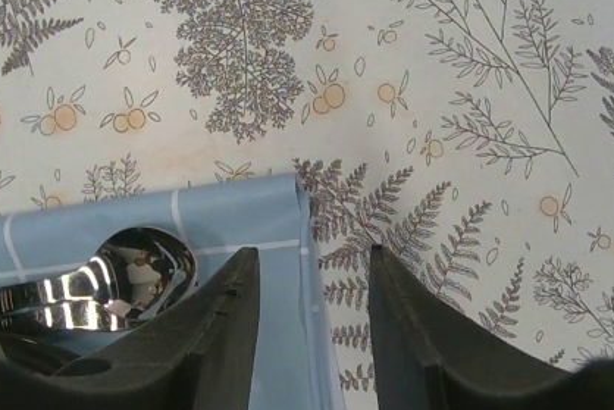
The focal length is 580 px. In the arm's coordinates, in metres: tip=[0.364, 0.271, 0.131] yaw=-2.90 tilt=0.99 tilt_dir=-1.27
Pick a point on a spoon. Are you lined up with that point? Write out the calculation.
Spoon: pixel (140, 272)
Going straight down, the gripper lands at: (339, 257)
Error right in the picture ≈ -0.083 m
Error up in the picture ≈ -0.006 m
Picture right, in the arm's axes = (cos(yaw), sin(yaw)) = (cos(-2.90), sin(-2.90)) = (-0.971, -0.239)
Picture up, in the arm's axes = (-sin(yaw), cos(yaw)) = (0.239, -0.971)
Move = error right × picture right + error up × picture up = -0.083 × (-0.971, -0.239) + (-0.006) × (0.239, -0.971) = (0.079, 0.026) m
Goal = tip + move = (0.364, 0.271) + (0.079, 0.026) = (0.443, 0.297) m
Distance to move = √(0.079² + 0.026²) = 0.083 m
Lined up (within 0.02 m)? 0.083 ≥ 0.02, so no
